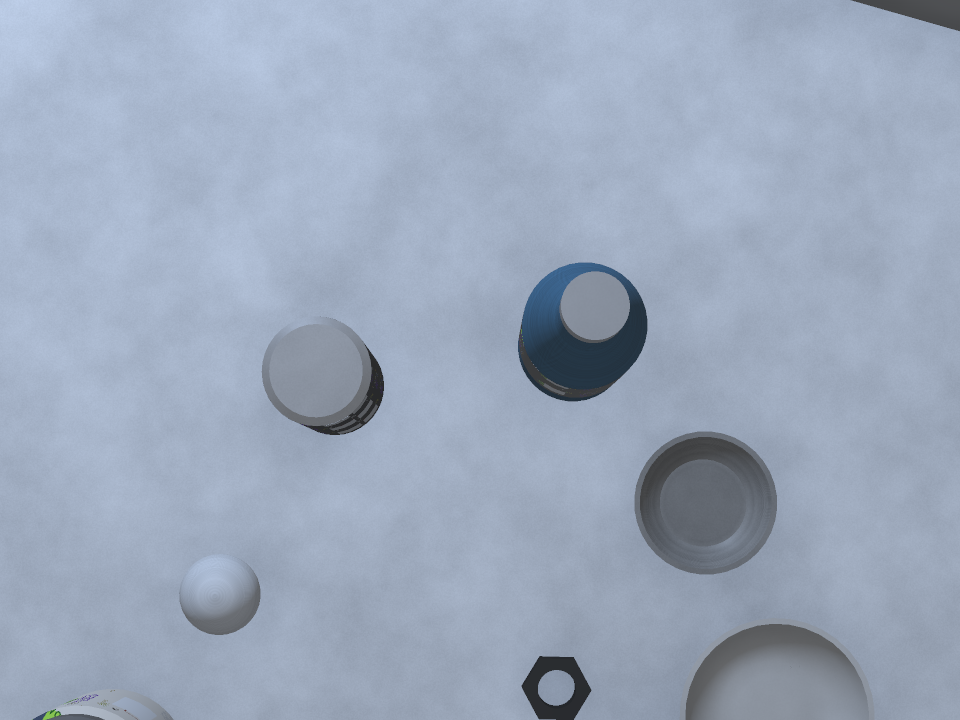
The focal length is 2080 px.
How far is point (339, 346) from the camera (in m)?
1.001
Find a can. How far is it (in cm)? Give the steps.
Pixel: (322, 376)
Opposite edges: (301, 424), (346, 325)
Apparent span = sqrt((346 - 301)**2 + (424 - 325)**2) = 109 px
Physical span ~ 5.2 cm
Depth = focal length * physical span / apparent span = 2080 * 5.2 / 109 = 99.2 cm
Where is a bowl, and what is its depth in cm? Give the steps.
Pixel: (705, 502)
Opposite edges: (655, 452), (756, 553)
Apparent span = sqrt((756 - 655)**2 + (553 - 452)**2) = 143 px
Physical span ~ 7.6 cm
Depth = focal length * physical span / apparent span = 2080 * 7.6 / 143 = 110.5 cm
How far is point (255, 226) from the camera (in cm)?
114.0
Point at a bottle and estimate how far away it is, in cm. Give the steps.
Pixel: (581, 331)
Opposite edges: (535, 287), (622, 374)
Apparent span = sqrt((622 - 535)**2 + (374 - 287)**2) = 123 px
Physical span ~ 5.8 cm
Depth = focal length * physical span / apparent span = 2080 * 5.8 / 123 = 98.1 cm
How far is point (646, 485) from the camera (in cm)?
111.7
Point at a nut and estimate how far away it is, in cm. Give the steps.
Pixel: (565, 708)
Opposite edges: (530, 701), (582, 674)
Apparent span = sqrt((582 - 530)**2 + (701 - 674)**2) = 59 px
Physical span ~ 3.1 cm
Depth = focal length * physical span / apparent span = 2080 * 3.1 / 59 = 109.3 cm
